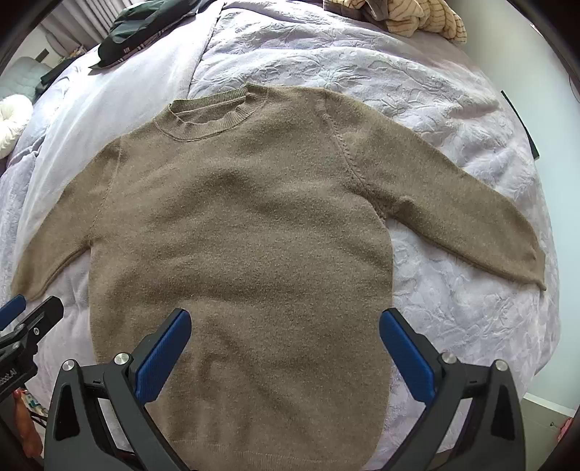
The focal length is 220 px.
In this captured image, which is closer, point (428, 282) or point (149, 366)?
point (149, 366)

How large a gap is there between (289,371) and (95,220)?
1.105 feet

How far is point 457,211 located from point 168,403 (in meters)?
0.435

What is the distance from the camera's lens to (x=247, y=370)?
0.208 metres

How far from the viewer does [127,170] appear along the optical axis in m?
0.257

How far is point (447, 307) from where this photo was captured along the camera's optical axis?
0.203 metres

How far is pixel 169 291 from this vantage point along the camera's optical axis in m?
0.225

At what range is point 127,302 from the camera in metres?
0.223

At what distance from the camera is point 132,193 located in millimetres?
248

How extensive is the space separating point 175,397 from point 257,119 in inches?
14.17

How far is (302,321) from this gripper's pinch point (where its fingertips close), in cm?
9.2

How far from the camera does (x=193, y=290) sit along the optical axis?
0.227 metres

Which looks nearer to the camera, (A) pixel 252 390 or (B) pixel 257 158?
(A) pixel 252 390

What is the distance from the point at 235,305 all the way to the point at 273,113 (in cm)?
23.5

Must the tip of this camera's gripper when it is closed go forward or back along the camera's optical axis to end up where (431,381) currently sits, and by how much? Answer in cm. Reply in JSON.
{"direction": "back", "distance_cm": 7.2}

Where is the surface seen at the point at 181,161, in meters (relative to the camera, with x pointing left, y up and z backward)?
(0.133, 0.112, -0.250)

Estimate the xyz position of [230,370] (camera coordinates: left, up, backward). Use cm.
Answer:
(5.9, -13.2, -20.9)

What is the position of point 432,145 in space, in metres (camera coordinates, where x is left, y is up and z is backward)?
(-0.200, 0.140, -0.231)

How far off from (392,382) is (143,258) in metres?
0.324

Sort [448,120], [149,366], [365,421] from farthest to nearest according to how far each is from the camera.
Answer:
[448,120], [365,421], [149,366]

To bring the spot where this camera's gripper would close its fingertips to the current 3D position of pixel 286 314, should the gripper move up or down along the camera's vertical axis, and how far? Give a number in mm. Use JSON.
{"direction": "down", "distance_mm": 29}

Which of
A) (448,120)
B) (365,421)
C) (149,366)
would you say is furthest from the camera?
(448,120)

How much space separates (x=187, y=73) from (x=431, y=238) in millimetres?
468

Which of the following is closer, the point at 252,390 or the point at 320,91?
the point at 252,390

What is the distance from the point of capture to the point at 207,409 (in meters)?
0.199

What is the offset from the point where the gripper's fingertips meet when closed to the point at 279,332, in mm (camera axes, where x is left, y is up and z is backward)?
(6, -48, -83)

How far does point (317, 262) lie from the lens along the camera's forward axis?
223 mm
